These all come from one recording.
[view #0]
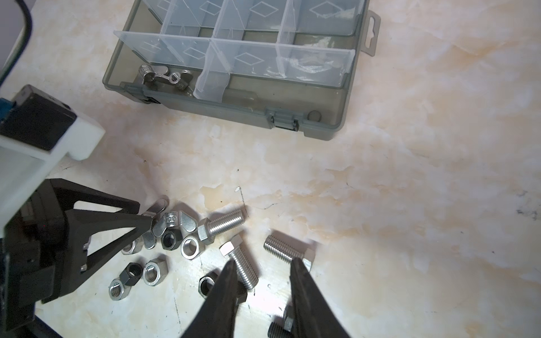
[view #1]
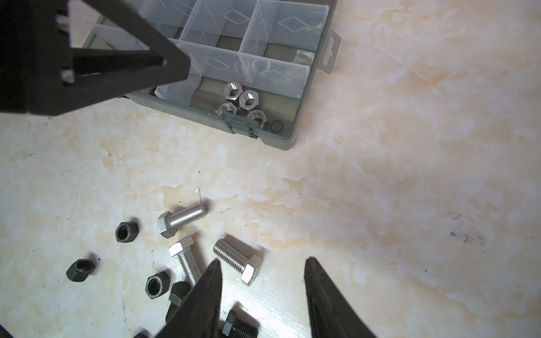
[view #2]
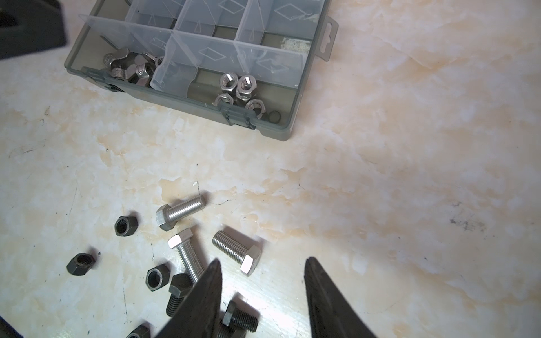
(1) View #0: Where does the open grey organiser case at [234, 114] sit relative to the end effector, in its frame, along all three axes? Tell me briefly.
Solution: Move 29 millimeters left, 37 millimeters up and 143 millimeters forward.
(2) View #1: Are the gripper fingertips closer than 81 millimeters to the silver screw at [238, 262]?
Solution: no
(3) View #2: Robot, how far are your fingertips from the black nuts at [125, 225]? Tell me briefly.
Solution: The gap is 217 millimeters.
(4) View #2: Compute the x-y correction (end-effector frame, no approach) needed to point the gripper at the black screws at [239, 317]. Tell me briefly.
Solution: 21 millimeters left and 116 millimeters down, then it's aligned.
